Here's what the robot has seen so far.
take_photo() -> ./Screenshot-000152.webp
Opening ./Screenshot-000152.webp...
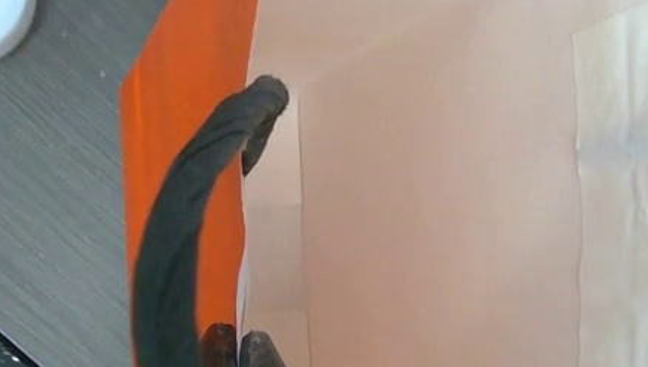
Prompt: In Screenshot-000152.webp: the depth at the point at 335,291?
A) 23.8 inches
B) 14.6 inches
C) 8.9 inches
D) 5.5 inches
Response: B

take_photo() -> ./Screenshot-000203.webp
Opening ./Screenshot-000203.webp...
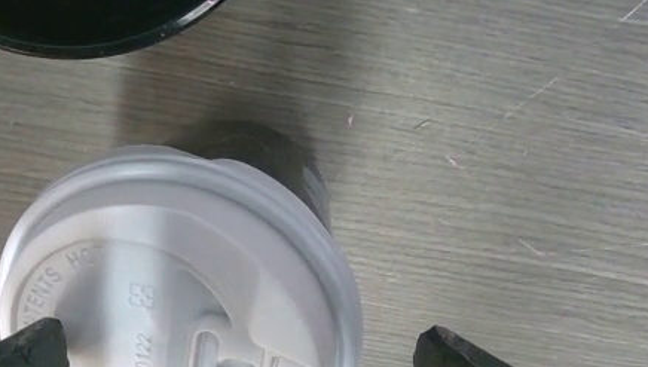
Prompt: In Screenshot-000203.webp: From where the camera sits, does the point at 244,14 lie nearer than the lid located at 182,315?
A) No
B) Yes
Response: A

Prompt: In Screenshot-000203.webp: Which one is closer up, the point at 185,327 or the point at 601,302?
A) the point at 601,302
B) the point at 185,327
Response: B

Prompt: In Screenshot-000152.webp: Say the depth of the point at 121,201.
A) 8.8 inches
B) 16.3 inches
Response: B

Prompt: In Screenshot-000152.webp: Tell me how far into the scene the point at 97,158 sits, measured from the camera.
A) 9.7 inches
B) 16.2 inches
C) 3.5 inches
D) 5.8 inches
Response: B

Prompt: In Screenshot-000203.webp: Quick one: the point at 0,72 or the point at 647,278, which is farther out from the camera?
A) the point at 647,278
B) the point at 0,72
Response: A

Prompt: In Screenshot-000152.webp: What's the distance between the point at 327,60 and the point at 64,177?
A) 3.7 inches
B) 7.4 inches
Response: B

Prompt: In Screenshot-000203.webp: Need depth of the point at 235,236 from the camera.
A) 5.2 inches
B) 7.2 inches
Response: A

